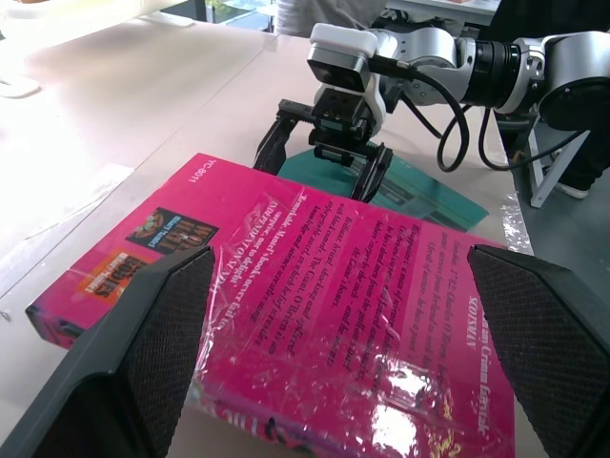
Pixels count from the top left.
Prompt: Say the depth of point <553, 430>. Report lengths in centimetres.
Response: 6.8

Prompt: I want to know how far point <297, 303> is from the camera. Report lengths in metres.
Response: 0.197

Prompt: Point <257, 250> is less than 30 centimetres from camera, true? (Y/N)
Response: Y

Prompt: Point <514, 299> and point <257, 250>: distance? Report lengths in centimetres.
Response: 15.8

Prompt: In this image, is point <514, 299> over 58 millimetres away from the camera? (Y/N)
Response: Y

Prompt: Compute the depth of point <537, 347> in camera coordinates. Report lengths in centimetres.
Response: 7.3

